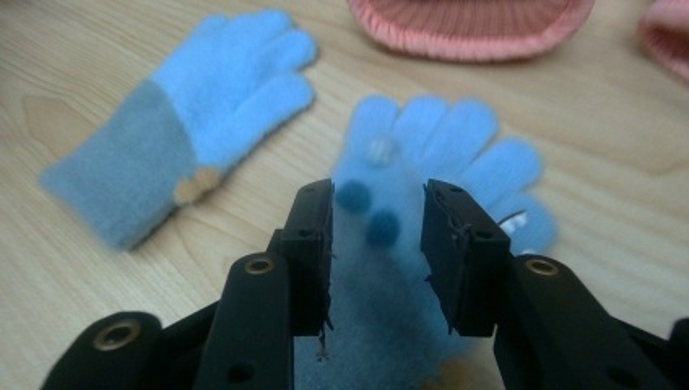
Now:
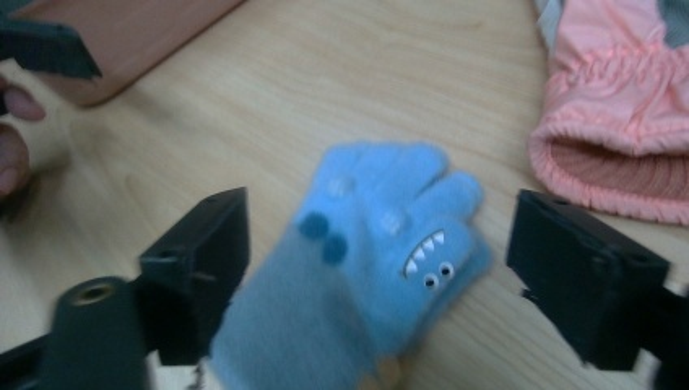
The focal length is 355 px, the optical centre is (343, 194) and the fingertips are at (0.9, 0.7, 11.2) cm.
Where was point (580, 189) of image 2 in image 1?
[396, 33]
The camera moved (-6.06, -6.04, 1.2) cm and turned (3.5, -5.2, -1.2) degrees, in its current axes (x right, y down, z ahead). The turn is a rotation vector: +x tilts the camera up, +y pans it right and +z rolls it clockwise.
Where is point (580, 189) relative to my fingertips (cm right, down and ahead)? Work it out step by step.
Same point in image 1: (396, 33)
Lens distortion: small
With the camera's turn undone = (396, 33) rotated by (-3.5, 5.2, 1.2) degrees = (431, 57)
Disparity in x = 431 - 580 = -149 px
Pixels from centre = 431 - 343 = 88 px
Depth = (focal length · move right - pixels from centre · move ahead) / disparity = (355 · (-6.06) - 88 · 1.2) / (-149) = (-2151.3 - 105.6) / (-149) = -2256.9 / (-149) = 15.1 cm
Right of the camera ≈ 10.2 cm
Down from the camera ≈ -0.2 cm
From the fingertips = (right, down, depth) - fingertips = (10.2, -0.2, 15.1) - (0.9, 0.7, 11.2) = (9.3, -0.9, 3.9) cm
Between the fingers? no
